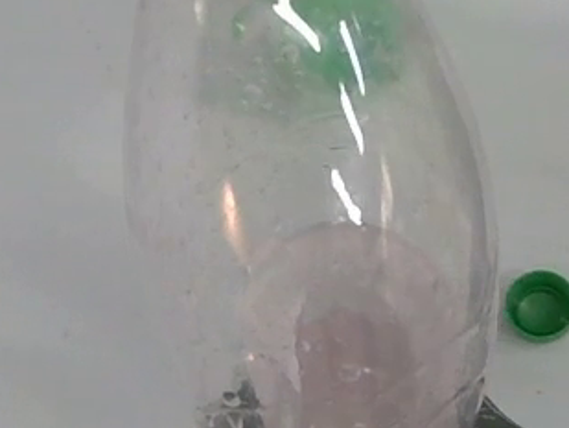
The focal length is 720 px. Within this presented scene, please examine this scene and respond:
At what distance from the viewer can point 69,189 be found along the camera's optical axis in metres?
0.421

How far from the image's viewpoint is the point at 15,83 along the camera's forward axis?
470 millimetres

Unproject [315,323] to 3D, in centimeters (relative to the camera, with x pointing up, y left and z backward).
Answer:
(-1.2, -0.3, -7.8)

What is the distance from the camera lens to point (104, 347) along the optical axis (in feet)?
1.215

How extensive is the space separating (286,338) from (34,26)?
455mm

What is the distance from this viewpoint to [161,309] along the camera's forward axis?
36.9cm

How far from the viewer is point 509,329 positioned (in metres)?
0.302

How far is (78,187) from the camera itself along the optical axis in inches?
16.51

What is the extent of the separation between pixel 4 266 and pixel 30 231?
0.92 inches

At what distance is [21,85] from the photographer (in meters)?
0.468

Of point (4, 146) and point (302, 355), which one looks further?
point (4, 146)

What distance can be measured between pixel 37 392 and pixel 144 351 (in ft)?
0.200

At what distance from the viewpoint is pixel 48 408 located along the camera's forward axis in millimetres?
366

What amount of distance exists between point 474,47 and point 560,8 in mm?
47

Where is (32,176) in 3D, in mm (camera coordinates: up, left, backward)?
(20, 143, -434)

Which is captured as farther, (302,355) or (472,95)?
(472,95)

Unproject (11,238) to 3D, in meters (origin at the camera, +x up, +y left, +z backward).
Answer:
(-0.015, 0.150, -0.420)

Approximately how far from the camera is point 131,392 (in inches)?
13.95

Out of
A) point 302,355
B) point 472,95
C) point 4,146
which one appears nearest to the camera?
point 302,355

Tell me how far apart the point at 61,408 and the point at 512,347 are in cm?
22.2

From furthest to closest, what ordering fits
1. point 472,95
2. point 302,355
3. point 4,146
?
point 4,146 → point 472,95 → point 302,355
